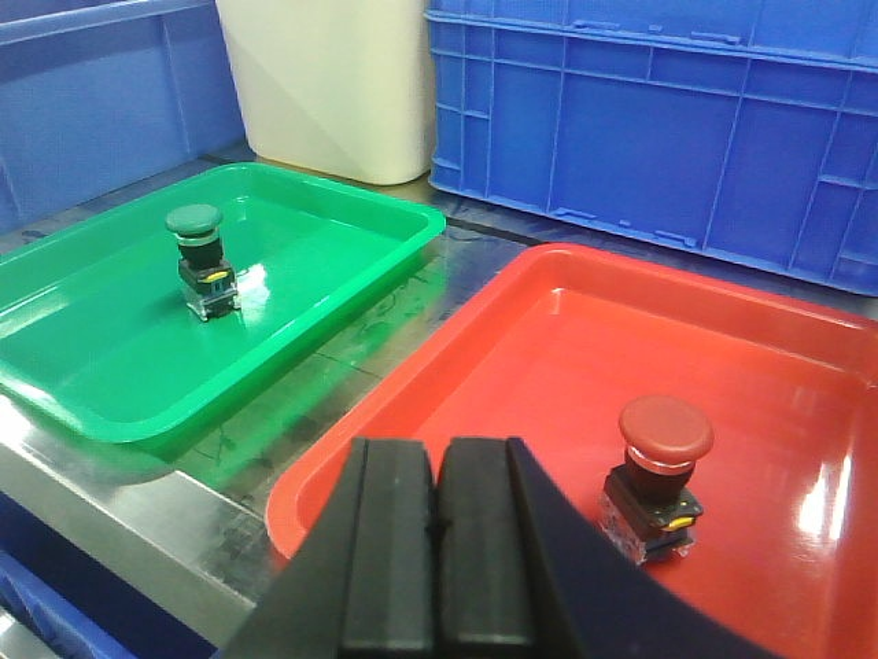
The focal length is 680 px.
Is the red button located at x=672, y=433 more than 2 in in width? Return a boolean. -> False
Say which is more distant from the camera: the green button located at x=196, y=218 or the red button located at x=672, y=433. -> The green button
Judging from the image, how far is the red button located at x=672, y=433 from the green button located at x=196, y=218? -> 33.3 cm
